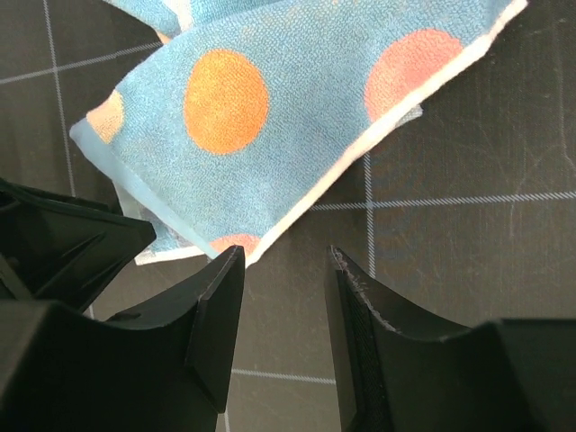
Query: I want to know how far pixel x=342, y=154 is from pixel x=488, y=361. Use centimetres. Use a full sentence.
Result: A string stretched from pixel x=342, y=154 to pixel x=488, y=361 would measure 14.8 cm.
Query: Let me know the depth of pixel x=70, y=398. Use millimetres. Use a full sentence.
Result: Pixel x=70, y=398 lies at roughly 39 mm from the camera.
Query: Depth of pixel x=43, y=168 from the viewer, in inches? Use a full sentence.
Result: The range from the camera to pixel x=43, y=168 is 10.4 in.
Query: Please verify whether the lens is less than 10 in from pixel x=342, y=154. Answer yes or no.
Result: yes
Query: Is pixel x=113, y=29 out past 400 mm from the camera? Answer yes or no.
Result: no
